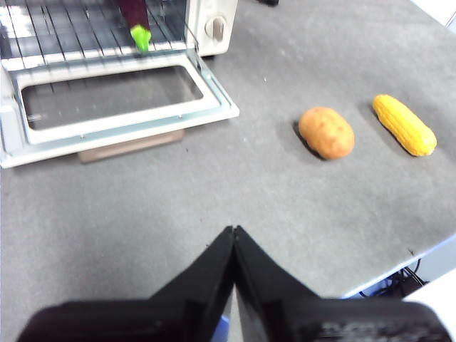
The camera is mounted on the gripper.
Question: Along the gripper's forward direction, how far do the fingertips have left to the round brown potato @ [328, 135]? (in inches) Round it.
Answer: Approximately 14 inches.

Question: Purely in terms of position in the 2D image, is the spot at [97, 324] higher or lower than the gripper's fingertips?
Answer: In the 2D image, the spot at [97, 324] appears lower than the gripper's fingertips.

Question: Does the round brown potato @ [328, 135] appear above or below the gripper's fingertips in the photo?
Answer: The round brown potato @ [328, 135] appears above the gripper's fingertips in the photo.

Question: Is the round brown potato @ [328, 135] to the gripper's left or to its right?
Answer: Should be right.

